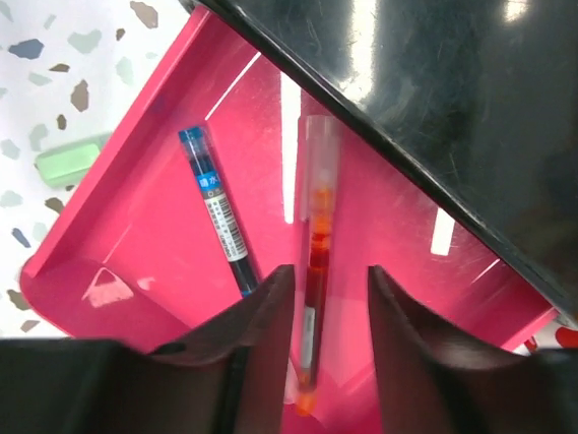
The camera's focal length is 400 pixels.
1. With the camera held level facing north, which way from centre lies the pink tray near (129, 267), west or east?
West
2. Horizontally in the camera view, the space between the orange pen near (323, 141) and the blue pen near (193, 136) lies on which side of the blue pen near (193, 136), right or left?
Right
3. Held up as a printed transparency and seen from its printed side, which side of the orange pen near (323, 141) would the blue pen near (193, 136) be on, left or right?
Left
